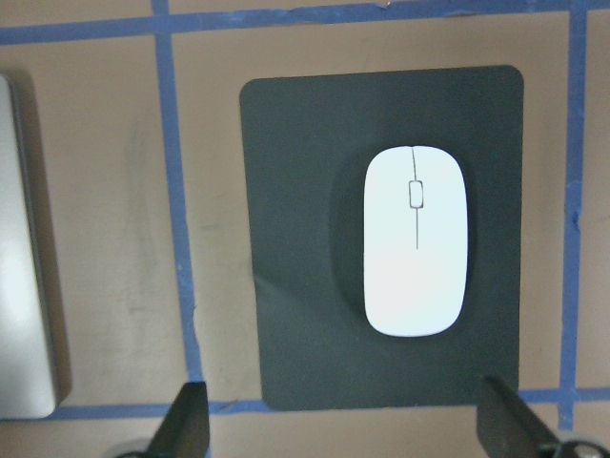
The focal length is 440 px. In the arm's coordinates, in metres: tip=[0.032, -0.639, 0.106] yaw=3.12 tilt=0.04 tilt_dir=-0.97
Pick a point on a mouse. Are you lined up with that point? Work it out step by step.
Mouse: pixel (416, 209)
Going straight down, the gripper lands at: (331, 306)
Offset right in the picture ≈ 0.047 m
Offset up in the picture ≈ 0.060 m
Picture right, in the arm's axes = (cos(yaw), sin(yaw)) = (cos(3.12), sin(3.12)) = (-1.000, 0.022)
Picture up, in the arm's axes = (-sin(yaw), cos(yaw)) = (-0.022, -1.000)
Move = offset right · picture right + offset up · picture up = 0.047 · (-1.000, 0.022) + 0.060 · (-0.022, -1.000) = (-0.048, -0.059) m
Goal = tip + move = (0.032, -0.639) + (-0.048, -0.059) = (-0.016, -0.698) m
Length of the move = √((-0.048)² + (-0.059)²) = 0.076 m
Lined up (within 0.02 m)? 0.076 ≥ 0.02, so no
